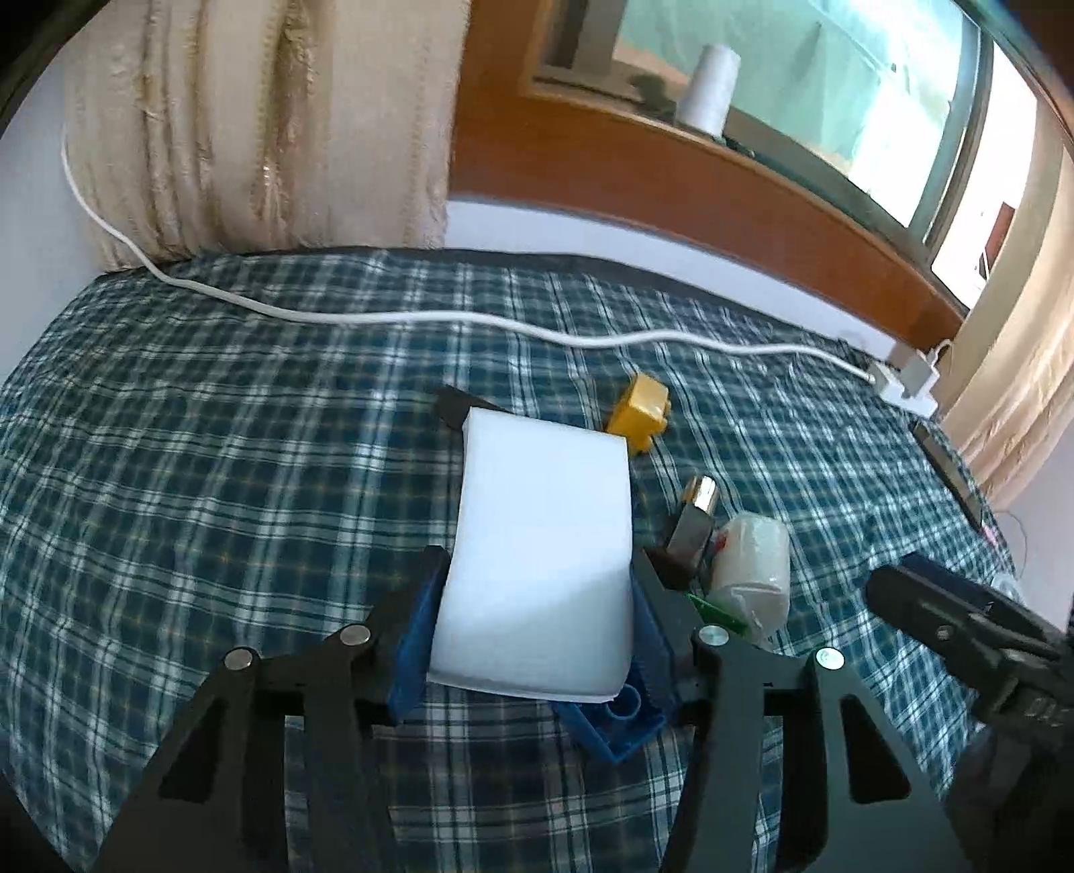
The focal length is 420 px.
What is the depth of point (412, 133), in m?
0.238
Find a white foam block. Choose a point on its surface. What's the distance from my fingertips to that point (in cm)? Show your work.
Where the fingertips would meet: pixel (530, 558), depth ≈ 13.1 cm
White foam block: pixel (535, 608), depth ≈ 9.8 cm
Ahead = object depth - fingertip depth = 9.8 - 13.1 = -3.3 cm
Right of the fingertips ≈ 0.1 cm
Down from the fingertips ≈ 0.5 cm
Straight-line distance = √(ahead² + right² + down²) = √((-3.3)² + 0.1² + 0.5²) = 3.3 cm
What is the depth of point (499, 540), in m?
0.107
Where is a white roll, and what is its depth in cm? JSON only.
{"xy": [699, 113], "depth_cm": 27.2}
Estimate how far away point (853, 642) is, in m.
0.160
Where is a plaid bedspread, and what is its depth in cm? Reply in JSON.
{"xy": [214, 477], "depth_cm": 15.5}
